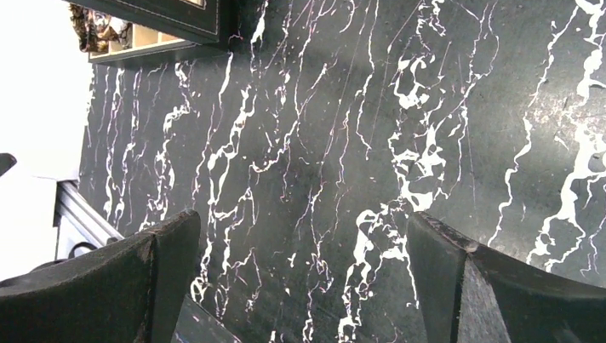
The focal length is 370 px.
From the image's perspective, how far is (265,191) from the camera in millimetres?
400

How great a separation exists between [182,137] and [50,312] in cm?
44.2

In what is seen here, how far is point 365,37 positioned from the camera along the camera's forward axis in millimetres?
320

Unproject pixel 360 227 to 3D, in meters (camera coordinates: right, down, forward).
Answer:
(0.052, 0.050, 0.329)

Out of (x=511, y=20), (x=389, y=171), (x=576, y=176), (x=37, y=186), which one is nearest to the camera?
(x=576, y=176)

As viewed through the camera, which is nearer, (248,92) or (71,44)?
(248,92)

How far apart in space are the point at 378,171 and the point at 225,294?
0.825 ft

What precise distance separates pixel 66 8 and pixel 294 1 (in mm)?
471

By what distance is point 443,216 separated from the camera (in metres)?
0.28

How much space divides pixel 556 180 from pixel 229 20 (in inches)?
14.15

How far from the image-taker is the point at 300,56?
14.37 inches

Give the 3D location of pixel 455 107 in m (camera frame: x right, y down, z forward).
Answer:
(0.116, -0.048, 0.274)

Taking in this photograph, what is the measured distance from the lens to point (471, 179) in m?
0.27

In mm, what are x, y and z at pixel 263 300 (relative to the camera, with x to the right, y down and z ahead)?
(-43, 142, 408)

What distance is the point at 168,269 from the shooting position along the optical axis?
0.12 metres

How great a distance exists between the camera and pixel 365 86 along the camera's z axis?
321mm

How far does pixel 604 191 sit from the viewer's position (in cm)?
21.9

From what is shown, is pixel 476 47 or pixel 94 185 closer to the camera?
pixel 476 47

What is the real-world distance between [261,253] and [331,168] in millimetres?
132

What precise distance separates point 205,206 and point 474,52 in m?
0.34

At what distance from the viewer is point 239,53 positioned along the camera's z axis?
0.42 meters

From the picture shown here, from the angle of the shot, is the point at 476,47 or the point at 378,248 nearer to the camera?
the point at 476,47

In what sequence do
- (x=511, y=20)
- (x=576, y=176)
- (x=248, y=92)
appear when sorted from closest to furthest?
(x=576, y=176)
(x=511, y=20)
(x=248, y=92)
